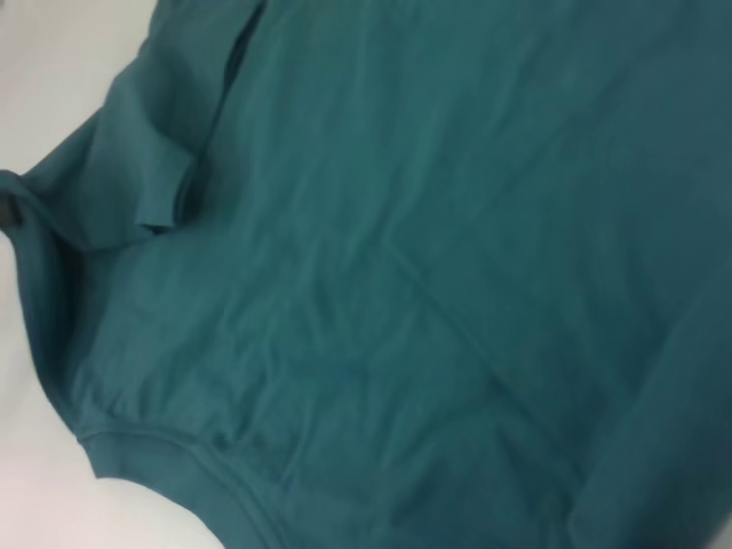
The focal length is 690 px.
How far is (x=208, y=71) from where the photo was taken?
1.383 ft

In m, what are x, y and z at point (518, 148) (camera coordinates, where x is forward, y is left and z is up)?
(0.271, -0.057, 0.050)

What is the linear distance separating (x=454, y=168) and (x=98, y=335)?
23.5 centimetres

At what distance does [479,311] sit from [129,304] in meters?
0.22

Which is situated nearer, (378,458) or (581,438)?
(581,438)

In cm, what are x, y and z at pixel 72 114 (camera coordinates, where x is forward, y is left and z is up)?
(54.3, 23.3, 12.6)

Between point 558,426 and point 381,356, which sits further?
point 381,356

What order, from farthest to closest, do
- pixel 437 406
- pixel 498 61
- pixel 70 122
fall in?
pixel 70 122 → pixel 498 61 → pixel 437 406

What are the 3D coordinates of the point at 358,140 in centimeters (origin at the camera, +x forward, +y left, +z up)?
(32.8, 0.7, 6.5)

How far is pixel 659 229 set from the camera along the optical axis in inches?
9.00

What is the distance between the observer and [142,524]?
13.14 inches

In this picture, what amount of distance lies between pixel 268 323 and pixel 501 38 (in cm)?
16.3

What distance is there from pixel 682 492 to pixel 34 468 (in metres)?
0.35

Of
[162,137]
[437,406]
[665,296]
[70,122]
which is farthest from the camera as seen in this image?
[70,122]

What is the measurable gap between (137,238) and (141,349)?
72mm

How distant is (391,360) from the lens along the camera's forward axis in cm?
27.4

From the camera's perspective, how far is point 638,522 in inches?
8.10

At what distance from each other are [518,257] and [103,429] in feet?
0.79

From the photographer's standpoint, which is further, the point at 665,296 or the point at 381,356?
the point at 381,356

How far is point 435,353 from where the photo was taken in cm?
26.3

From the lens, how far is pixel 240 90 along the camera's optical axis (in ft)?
1.31

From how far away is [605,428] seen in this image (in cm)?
21.9

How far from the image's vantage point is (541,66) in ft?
0.91
